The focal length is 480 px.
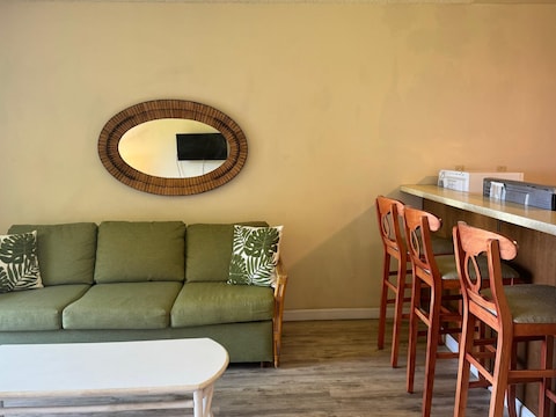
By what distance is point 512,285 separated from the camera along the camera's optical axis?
7.33 feet

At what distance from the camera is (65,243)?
134 inches

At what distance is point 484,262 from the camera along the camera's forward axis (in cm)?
257

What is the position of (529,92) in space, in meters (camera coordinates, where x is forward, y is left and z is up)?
(3.80, -1.98, 0.91)

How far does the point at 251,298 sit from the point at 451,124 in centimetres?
213

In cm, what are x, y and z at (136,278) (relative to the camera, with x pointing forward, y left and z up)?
(337, 99, -49)

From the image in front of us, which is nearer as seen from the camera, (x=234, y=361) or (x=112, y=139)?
(x=234, y=361)

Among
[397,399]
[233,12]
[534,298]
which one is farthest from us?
[233,12]

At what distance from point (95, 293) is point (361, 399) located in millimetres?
1764

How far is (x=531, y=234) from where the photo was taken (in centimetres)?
243

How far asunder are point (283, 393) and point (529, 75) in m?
3.04

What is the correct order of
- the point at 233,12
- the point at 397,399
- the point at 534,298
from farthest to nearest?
the point at 233,12, the point at 397,399, the point at 534,298

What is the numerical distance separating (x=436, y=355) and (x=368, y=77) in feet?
7.19

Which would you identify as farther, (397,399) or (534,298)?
(397,399)

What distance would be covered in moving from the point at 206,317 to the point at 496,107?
275 cm

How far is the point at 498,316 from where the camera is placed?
5.86 feet

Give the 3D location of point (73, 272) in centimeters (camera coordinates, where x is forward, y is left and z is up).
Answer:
(336, 142, -45)

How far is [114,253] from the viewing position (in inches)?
134

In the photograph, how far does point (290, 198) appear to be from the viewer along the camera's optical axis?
380cm

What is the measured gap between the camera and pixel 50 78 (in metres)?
3.60

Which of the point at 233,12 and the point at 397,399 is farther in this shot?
the point at 233,12

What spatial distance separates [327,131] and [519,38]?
1.65m

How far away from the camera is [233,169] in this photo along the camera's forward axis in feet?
12.2
